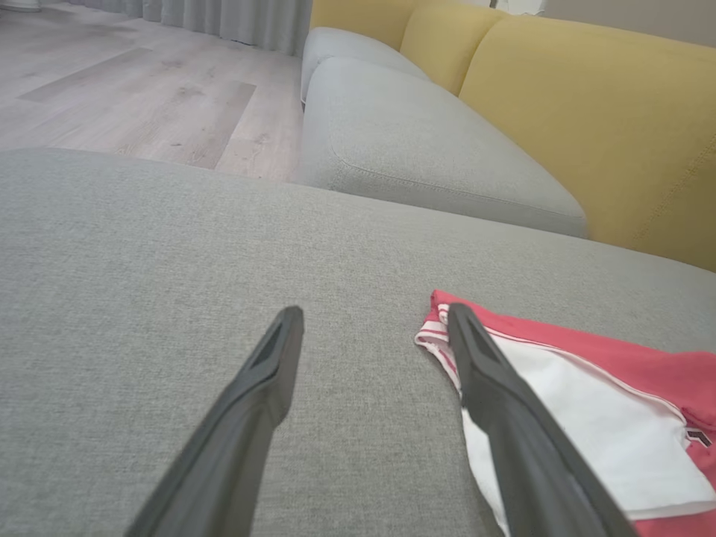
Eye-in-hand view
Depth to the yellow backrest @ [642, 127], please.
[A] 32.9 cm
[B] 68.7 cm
B
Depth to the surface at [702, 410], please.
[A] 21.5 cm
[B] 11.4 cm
A
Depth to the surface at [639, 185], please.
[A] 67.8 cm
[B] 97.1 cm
A
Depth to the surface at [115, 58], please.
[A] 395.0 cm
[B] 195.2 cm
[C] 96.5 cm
B
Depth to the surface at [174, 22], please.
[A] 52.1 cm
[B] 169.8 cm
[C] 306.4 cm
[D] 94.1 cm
C
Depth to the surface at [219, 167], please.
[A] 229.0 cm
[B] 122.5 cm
B
